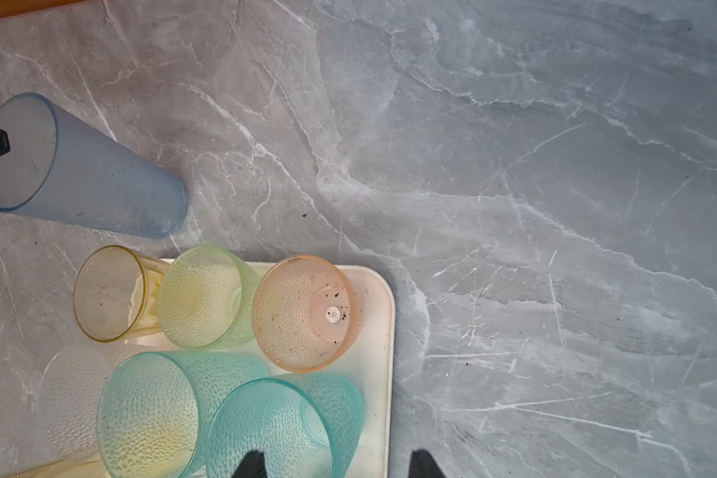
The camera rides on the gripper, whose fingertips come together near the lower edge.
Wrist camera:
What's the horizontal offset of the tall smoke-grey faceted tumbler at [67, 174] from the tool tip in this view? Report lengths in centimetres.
That's 19 centimetres left.
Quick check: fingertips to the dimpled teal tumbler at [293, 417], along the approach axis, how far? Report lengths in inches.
Approx. 3 inches.
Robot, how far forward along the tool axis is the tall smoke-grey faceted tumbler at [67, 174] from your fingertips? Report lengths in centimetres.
19 centimetres forward.
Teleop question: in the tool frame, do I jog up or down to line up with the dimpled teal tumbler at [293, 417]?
Move down.
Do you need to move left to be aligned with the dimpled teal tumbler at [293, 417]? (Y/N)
Y.
